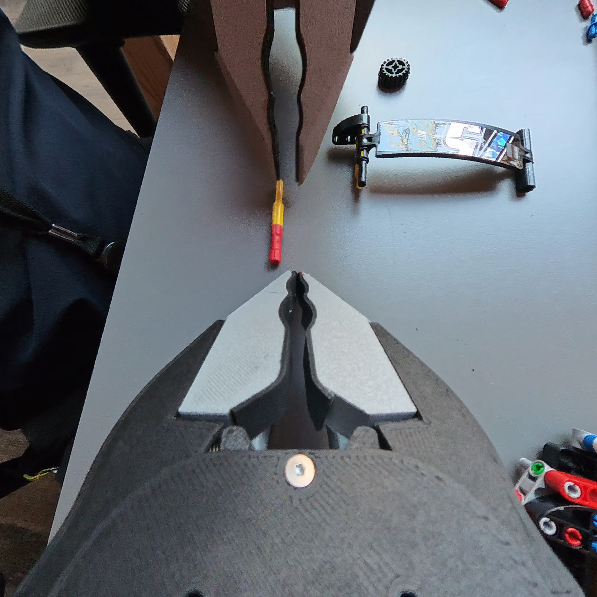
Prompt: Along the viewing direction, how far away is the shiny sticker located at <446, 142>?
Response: 14.1 centimetres

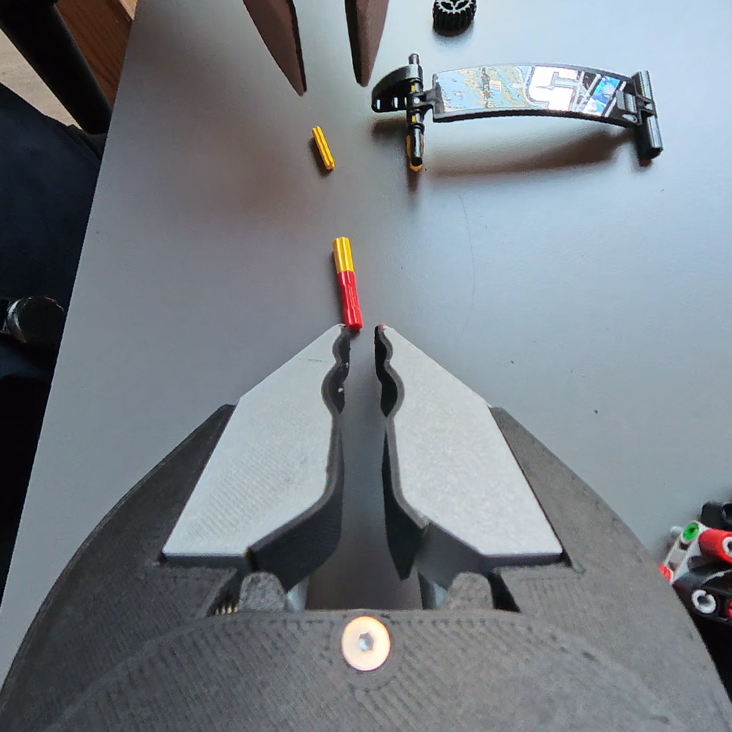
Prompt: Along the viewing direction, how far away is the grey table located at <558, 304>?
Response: 15.6 centimetres

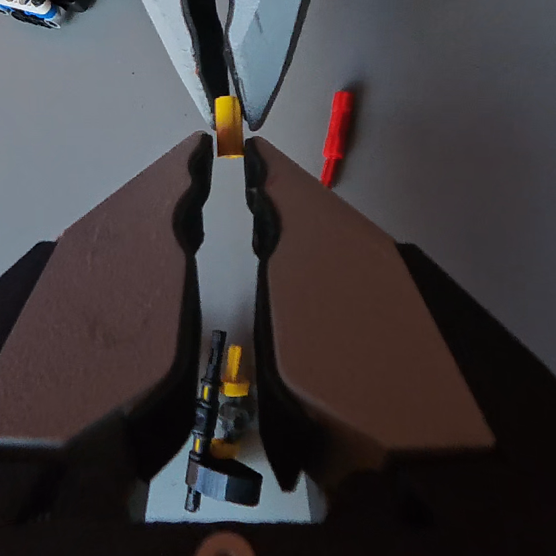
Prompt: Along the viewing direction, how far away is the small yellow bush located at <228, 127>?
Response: 13.8 centimetres

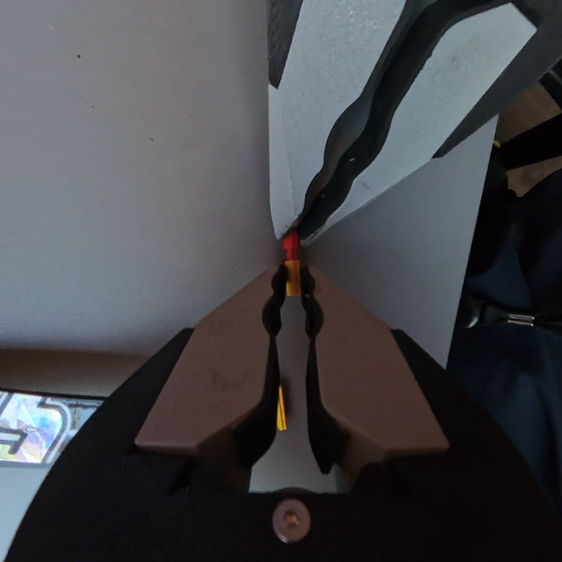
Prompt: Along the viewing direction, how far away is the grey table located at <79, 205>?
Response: 12.3 centimetres

